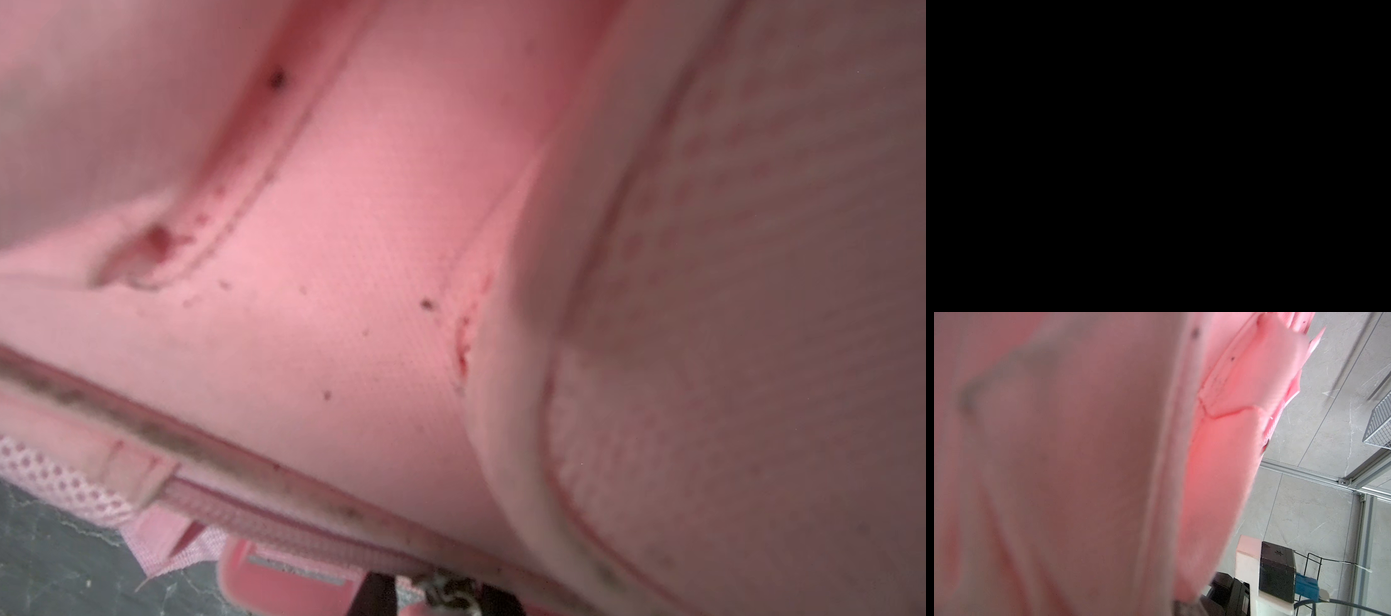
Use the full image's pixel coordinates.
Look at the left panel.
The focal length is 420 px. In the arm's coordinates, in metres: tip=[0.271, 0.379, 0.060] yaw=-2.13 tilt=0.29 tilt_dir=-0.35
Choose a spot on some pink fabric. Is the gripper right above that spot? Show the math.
Pink fabric: at (382, 262)
Spot straight below the gripper: (435, 586)
Error right in the image: about -0.004 m
Error up in the image: about 0.067 m
Image right, in the arm's axes = (cos(yaw), sin(yaw)) = (cos(-2.13), sin(-2.13)) = (-0.531, -0.848)
Image up, in the arm's axes = (-sin(yaw), cos(yaw)) = (0.848, -0.531)
Move = error right * image right + error up * image up = -0.004 * (-0.531, -0.848) + 0.067 * (0.848, -0.531) = (0.059, -0.032) m
Target = tip + move = (0.271, 0.379) + (0.059, -0.032) = (0.330, 0.347) m
Distance to move = sqrt(0.059^2 + (-0.032)^2) = 0.067 m
Lined up (within 0.02 m)? 0.067 >= 0.02, so no
